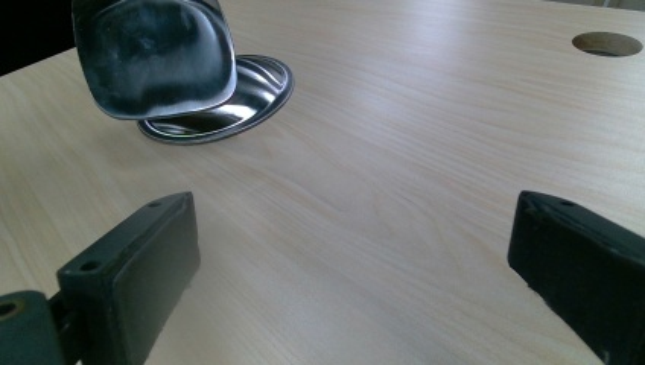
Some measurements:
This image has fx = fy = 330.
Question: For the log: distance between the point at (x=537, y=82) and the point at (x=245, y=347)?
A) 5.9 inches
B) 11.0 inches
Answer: B) 11.0 inches

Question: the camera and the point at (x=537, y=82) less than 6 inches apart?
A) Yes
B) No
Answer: B) No

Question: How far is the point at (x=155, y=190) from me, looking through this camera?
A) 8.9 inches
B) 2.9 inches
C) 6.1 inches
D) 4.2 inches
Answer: A) 8.9 inches

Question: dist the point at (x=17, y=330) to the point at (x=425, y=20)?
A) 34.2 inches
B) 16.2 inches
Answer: B) 16.2 inches

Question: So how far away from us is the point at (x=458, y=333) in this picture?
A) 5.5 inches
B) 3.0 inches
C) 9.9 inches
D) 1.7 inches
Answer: A) 5.5 inches

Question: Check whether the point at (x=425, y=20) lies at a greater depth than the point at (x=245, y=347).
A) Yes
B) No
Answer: A) Yes

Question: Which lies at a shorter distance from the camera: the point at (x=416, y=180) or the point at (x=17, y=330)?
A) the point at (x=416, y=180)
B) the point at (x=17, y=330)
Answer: B) the point at (x=17, y=330)

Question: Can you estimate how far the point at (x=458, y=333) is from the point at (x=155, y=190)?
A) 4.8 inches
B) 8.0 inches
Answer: B) 8.0 inches

